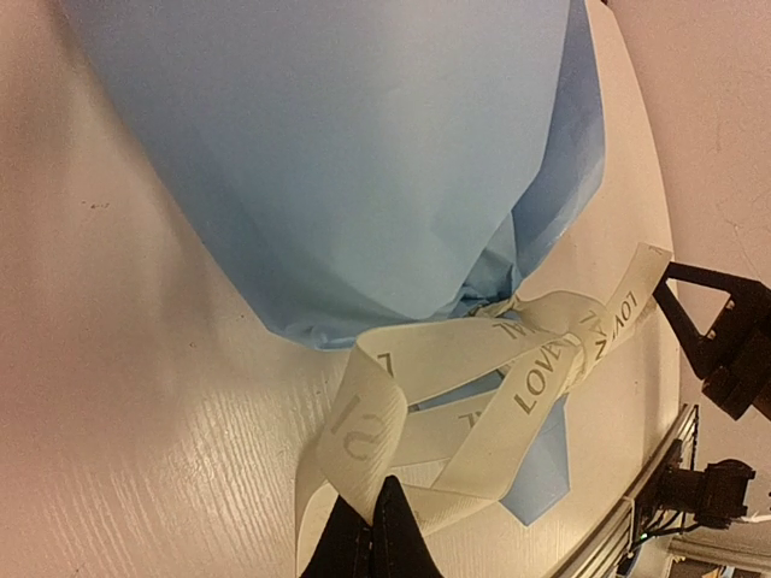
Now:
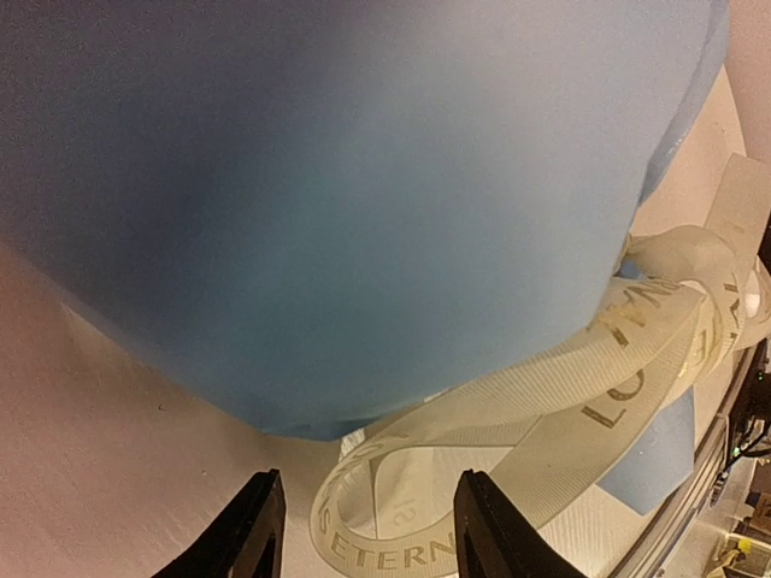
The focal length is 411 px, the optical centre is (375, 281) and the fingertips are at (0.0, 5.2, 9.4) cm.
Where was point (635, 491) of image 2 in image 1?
[524, 506]
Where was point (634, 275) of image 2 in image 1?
[513, 318]
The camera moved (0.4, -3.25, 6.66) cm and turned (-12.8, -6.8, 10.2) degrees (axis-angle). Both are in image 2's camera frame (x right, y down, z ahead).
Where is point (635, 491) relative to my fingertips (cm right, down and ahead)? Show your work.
Same point in image 1: (524, 506)
Lens distortion: too large to triangulate
Depth: about 12.9 cm
Right of the camera: about 10.6 cm
Down from the camera: about 8.6 cm
Offset = (right, down, depth) - fingertips = (10.6, 8.6, 12.9) - (0.0, 5.2, 9.4) = (10.6, 3.4, 3.5) cm
Would the fingertips close on that exact spot? no
